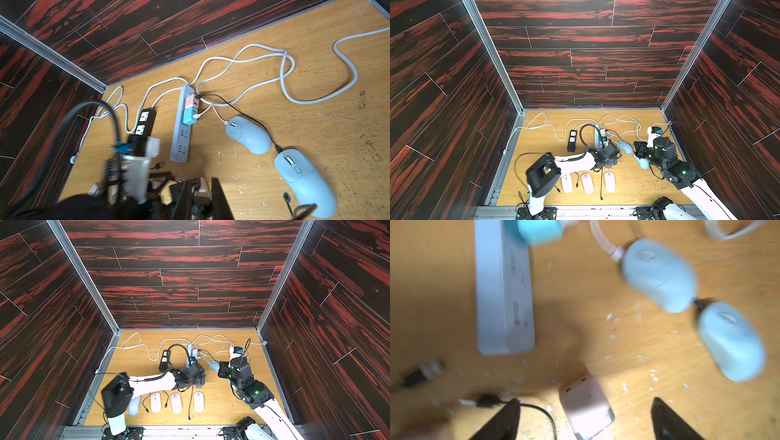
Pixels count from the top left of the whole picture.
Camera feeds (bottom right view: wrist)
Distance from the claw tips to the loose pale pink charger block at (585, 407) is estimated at 4 cm.
